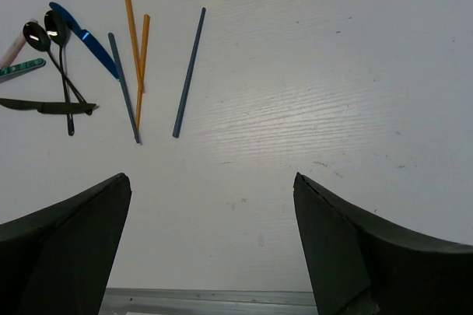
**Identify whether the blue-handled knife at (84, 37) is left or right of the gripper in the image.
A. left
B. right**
A

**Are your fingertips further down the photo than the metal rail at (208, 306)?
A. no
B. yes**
A

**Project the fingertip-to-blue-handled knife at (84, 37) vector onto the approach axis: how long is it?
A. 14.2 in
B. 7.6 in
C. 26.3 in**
A

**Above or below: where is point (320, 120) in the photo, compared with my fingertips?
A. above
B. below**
A

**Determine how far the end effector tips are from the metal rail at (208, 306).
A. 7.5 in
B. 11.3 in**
B

